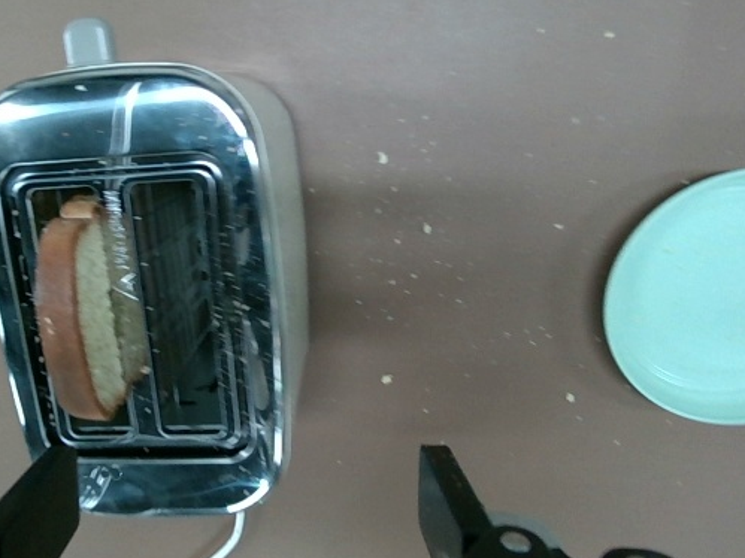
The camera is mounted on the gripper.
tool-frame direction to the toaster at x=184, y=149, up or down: up
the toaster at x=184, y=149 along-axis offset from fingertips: 11.7 cm
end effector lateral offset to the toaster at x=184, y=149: left: 3.8 cm
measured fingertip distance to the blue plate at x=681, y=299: 41.9 cm
